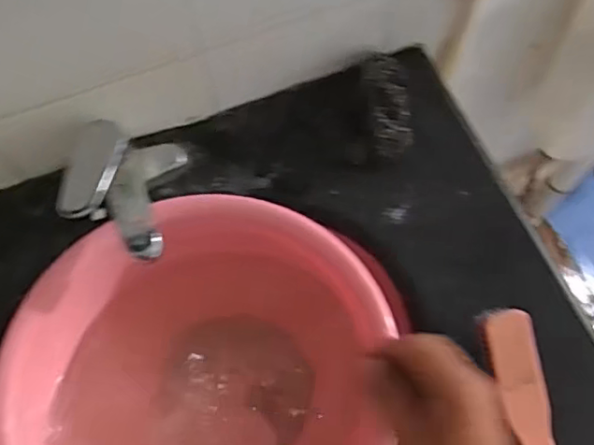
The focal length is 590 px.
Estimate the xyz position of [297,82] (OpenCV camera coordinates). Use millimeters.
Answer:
(0, -151, 632)

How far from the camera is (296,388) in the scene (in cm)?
59.9

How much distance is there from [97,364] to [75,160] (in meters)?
0.208

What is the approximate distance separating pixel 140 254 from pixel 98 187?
6.7 cm

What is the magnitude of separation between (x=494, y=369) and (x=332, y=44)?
1.178ft

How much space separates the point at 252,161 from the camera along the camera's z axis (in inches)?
24.41

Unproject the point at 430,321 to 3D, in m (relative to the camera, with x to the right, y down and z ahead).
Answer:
(0.125, 0.092, 0.540)

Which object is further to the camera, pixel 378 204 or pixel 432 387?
pixel 378 204

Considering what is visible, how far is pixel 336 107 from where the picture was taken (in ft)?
2.095

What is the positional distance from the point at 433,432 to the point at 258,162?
341 millimetres

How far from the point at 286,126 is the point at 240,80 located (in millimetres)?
73

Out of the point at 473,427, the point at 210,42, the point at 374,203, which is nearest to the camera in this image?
the point at 473,427

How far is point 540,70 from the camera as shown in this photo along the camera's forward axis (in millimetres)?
806

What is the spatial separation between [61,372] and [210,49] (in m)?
0.340

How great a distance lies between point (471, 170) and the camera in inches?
23.58

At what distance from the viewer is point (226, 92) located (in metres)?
0.597

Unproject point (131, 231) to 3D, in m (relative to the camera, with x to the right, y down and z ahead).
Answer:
(-0.149, 0.008, 0.540)

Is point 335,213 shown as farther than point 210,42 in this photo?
Yes

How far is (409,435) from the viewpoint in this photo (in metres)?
0.382

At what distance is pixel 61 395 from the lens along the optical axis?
0.574 m

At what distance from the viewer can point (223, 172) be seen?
0.610 metres

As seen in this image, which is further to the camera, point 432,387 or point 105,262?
point 105,262

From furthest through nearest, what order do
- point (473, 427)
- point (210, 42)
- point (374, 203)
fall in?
point (374, 203), point (210, 42), point (473, 427)
